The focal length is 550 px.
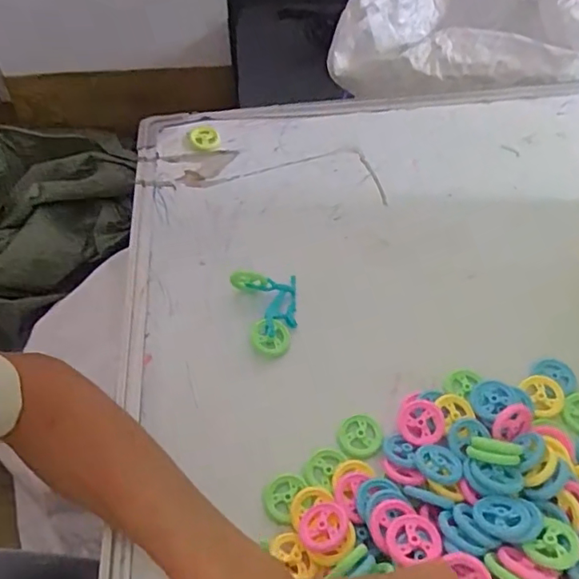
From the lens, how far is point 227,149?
56.2 cm

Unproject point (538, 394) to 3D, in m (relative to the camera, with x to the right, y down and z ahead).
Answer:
(0.172, 0.073, 0.379)

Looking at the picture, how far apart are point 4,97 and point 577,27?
1193mm

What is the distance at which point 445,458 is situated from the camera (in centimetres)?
34.4

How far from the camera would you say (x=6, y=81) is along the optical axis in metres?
1.24

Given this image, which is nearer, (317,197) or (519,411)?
(519,411)

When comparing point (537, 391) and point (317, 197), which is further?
point (317, 197)

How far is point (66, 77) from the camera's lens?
1.22 m

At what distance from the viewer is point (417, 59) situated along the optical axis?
664 mm

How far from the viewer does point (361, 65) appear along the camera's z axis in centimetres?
72.2

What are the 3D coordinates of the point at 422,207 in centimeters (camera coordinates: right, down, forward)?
(12.3, -7.6, 50.9)

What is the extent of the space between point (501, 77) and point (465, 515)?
0.50 meters

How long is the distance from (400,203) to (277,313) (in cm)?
17.2

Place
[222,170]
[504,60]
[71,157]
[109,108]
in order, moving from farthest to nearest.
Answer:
[109,108] → [71,157] → [504,60] → [222,170]

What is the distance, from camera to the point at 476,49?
0.63 metres

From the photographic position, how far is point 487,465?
1.084 ft

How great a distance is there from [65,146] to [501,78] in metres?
0.79

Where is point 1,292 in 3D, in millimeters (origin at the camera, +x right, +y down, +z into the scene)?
(-449, 4, 859)

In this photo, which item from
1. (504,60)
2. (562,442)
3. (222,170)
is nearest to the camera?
(562,442)

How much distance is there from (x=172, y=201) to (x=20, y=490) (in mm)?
525

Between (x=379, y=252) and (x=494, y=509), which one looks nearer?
(x=494, y=509)

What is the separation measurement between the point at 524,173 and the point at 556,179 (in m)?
0.03

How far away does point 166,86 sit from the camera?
3.960ft
